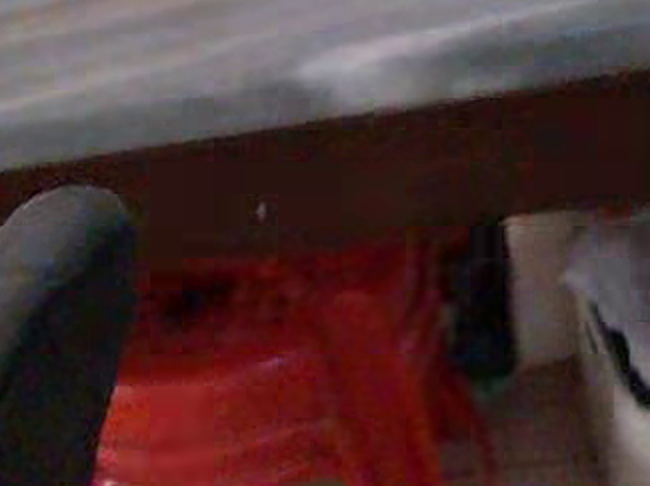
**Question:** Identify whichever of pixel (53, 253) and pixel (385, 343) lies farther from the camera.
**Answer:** pixel (385, 343)

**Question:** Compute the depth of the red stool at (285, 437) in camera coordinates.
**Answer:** 50.2 centimetres

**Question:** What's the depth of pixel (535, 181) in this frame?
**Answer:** 22.2 centimetres

